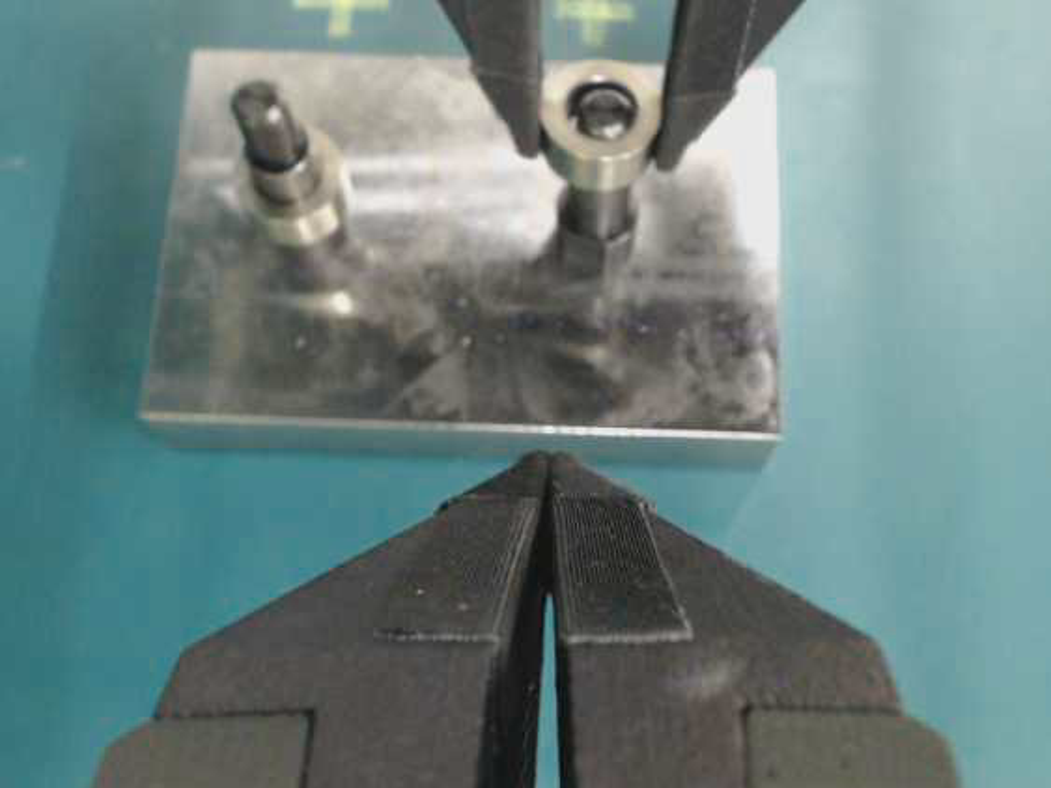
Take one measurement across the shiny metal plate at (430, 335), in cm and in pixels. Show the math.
Physical size: about 14.8 cm
Edge pixels: (165, 246), (776, 267)
Size in the image = sqrt((776 - 165)^2 + (267 - 246)^2) = 611 px
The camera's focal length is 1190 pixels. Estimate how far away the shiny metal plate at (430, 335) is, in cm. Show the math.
Depth = focal length * physical size / size in the image = 1190 * 14.8 / 611 = 28.8 cm
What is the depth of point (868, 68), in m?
0.33
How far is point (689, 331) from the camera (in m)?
0.28
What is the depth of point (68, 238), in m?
0.31
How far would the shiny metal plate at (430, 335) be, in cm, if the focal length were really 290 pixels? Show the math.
Depth = focal length * physical size / size in the image = 290 * 14.8 / 611 = 7.0 cm
